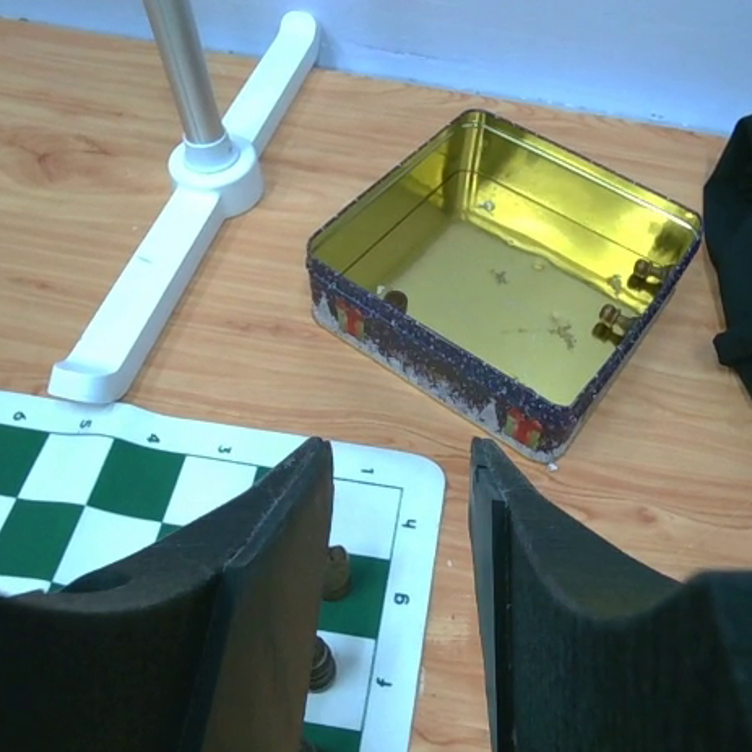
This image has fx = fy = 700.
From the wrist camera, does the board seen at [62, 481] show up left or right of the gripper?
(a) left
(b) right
(a) left
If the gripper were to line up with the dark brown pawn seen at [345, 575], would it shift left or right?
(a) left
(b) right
(a) left
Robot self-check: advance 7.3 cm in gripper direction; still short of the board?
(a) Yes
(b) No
(a) Yes
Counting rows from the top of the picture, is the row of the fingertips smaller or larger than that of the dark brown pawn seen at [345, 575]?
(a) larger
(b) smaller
(b) smaller
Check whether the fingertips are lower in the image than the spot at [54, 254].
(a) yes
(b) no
(a) yes
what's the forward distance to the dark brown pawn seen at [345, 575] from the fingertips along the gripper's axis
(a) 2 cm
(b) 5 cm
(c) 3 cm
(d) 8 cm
(b) 5 cm
